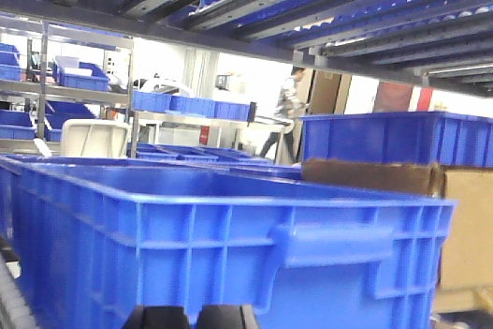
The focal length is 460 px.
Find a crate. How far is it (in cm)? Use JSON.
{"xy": [335, 264], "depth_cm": 36.0}
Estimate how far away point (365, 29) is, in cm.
96.3
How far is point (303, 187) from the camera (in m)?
0.588
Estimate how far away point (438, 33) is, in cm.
97.2
